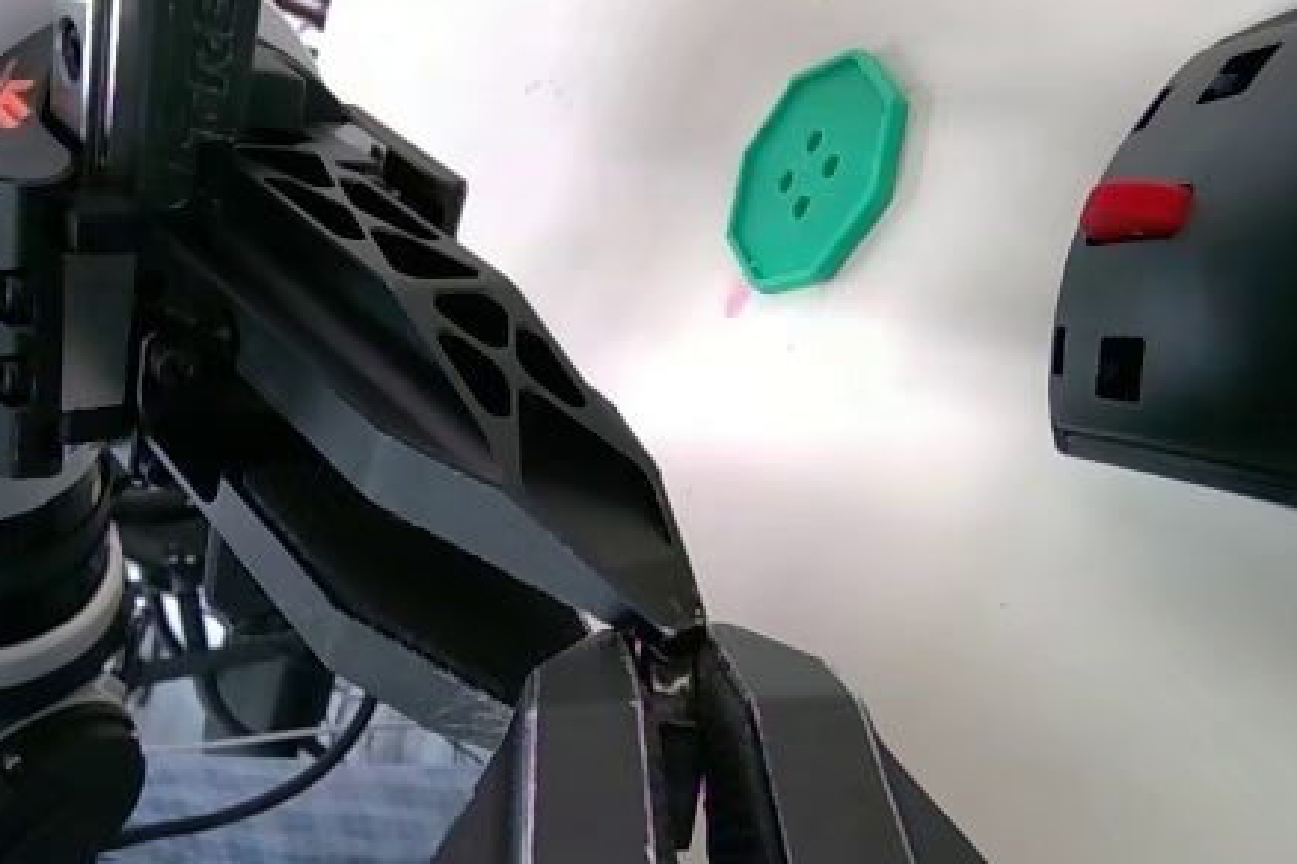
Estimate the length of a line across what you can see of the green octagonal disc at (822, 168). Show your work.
Real size ≈ 4.7 cm
Edges: (748, 281), (886, 73)
Size in pixels = √((886 − 748)² + (281 − 73)²) = 250 px
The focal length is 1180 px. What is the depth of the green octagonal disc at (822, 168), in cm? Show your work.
Distance from the camera = focal length × real size ÷ size in pixels = 1180 × 4.7 ÷ 250 = 22.2 cm
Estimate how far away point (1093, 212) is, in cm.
15.5
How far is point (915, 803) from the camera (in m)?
0.071
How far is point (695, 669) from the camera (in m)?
0.099
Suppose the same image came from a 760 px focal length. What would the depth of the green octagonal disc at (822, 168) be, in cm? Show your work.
Distance from the camera = focal length × real size ÷ size in pixels = 760 × 4.7 ÷ 250 = 14.3 cm
